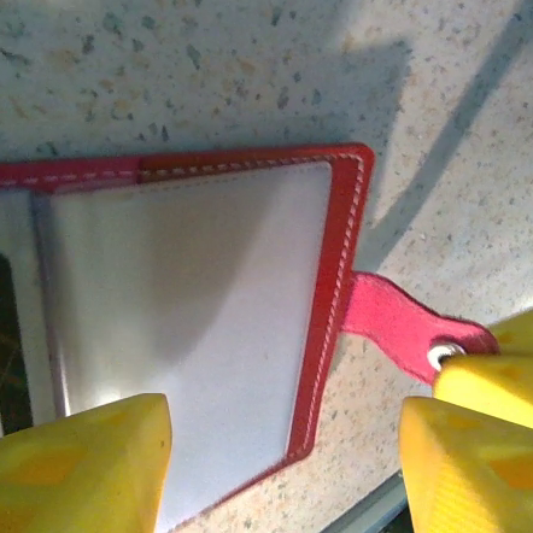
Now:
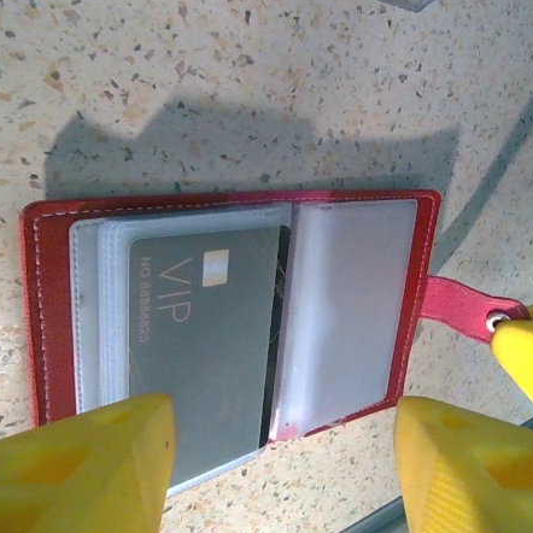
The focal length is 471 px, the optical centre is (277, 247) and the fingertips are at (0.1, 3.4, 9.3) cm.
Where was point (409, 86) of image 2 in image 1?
out of view
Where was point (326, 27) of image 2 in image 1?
out of view
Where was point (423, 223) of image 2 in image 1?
[343, 199]
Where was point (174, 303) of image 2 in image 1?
out of view
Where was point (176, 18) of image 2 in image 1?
out of view
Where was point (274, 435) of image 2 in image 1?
out of view
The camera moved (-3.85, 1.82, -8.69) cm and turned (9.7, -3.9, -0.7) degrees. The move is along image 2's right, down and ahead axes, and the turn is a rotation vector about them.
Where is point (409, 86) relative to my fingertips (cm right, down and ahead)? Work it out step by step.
Match in image 1: out of view, so can't triangulate
Depth by eye ≈ 18.3 cm
Right of the camera = (x - centre x) · depth / focal length = (409 - 277) · 18.3 / 471 = 5.1 cm
Down from the camera = (y - centre y) · depth / focal length = (86 - 247) · 18.3 / 471 = -6.3 cm
From the fingertips = (right, down, depth) - fingertips = (5.1, -6.3, 18.3) - (0.1, 3.4, 9.3) = (5.0, -9.7, 9.0) cm
Between the fingers? no
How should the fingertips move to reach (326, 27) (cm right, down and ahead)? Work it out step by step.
Match in image 1: out of view, so can't triangulate
Depth by eye ≈ 15.2 cm
Right of the camera = (x - centre x) · depth / focal length = (326 - 277) · 15.2 / 471 = 1.6 cm
Down from the camera = (y - centre y) · depth / focal length = (27 - 247) · 15.2 / 471 = -7.1 cm
From the fingertips = (right, down, depth) - fingertips = (1.6, -7.1, 15.2) - (0.1, 3.4, 9.3) = (1.5, -10.5, 5.9) cm
Between the fingers? no
